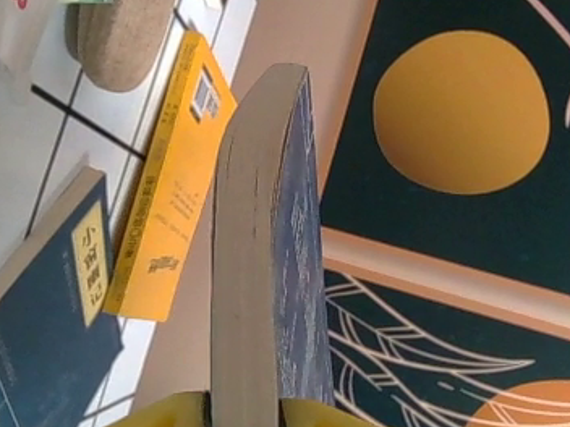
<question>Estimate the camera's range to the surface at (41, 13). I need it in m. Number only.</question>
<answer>0.220</answer>
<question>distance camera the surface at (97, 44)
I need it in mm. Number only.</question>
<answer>293</answer>
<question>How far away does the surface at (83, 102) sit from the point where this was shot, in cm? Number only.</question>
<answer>33.9</answer>
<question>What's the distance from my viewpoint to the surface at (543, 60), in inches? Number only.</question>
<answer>27.0</answer>
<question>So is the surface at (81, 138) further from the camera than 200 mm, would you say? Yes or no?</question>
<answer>Yes.</answer>
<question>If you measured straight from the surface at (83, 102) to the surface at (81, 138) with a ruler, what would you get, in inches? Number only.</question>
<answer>0.8</answer>
